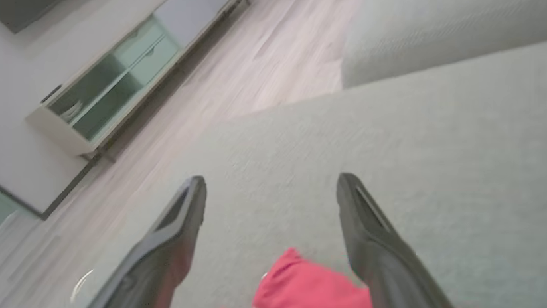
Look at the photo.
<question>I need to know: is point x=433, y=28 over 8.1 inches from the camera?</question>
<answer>Yes.</answer>
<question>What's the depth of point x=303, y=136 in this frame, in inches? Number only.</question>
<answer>14</answer>
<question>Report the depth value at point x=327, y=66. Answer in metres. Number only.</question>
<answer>1.30</answer>
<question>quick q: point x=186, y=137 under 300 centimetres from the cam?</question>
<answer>Yes.</answer>
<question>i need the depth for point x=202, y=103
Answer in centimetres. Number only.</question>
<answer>186</answer>
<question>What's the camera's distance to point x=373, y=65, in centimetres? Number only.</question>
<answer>50</answer>
